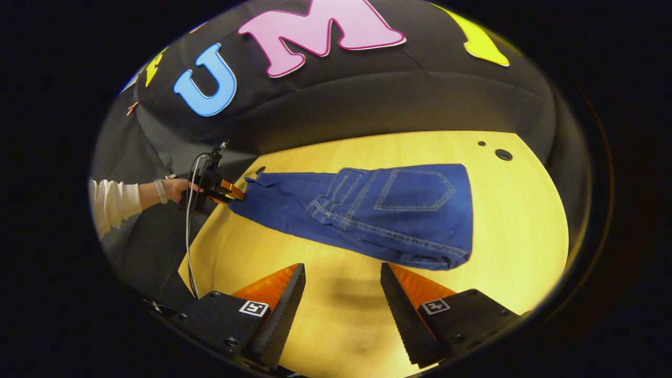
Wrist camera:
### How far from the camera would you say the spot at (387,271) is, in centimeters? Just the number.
12.3

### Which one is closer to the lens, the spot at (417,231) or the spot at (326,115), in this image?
spot at (417,231)

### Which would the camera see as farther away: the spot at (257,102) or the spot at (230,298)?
spot at (257,102)

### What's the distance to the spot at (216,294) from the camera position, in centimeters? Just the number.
6.2

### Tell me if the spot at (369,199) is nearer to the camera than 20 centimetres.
no

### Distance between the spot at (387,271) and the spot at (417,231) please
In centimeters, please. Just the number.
11.4

